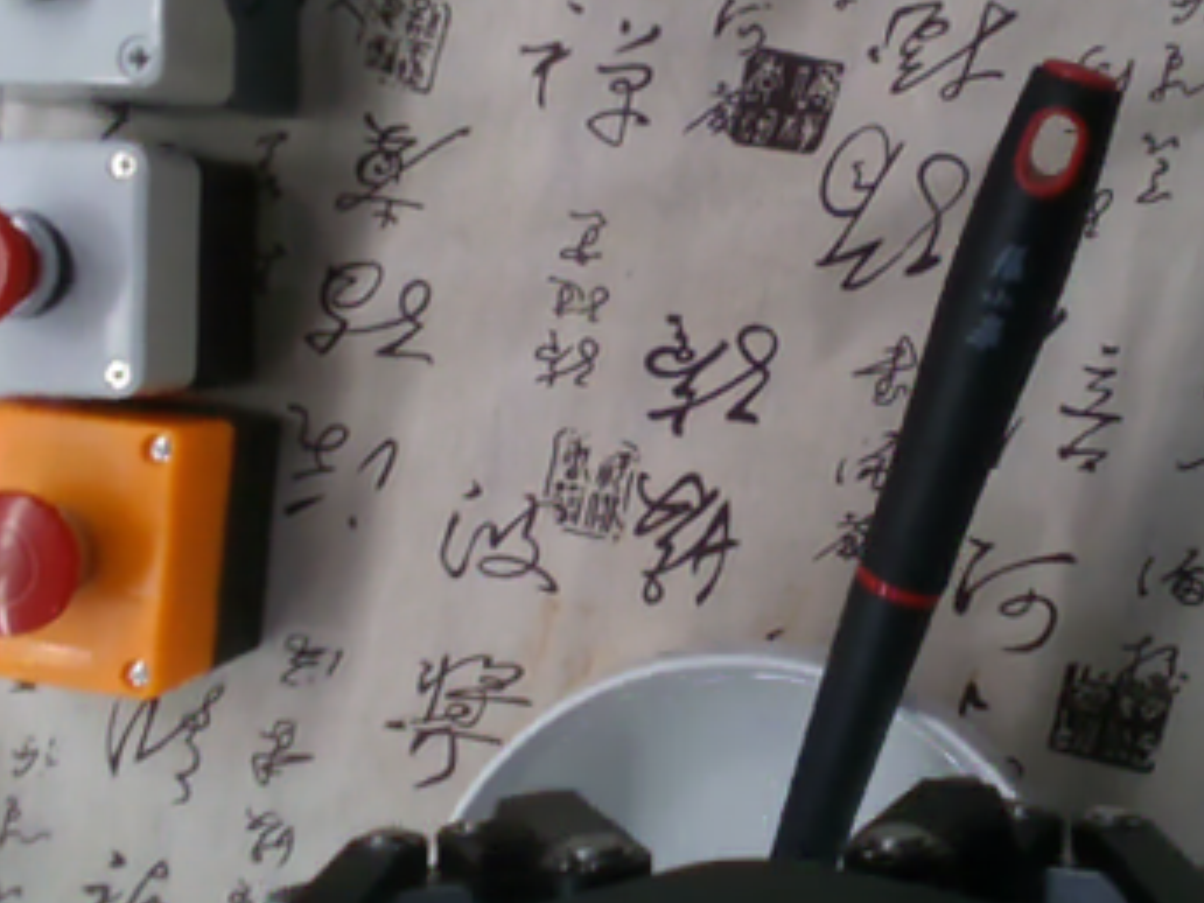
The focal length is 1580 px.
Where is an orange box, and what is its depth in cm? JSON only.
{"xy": [106, 502], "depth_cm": 45.2}
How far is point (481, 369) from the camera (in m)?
0.495
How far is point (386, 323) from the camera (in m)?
0.498
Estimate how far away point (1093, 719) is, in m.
0.473
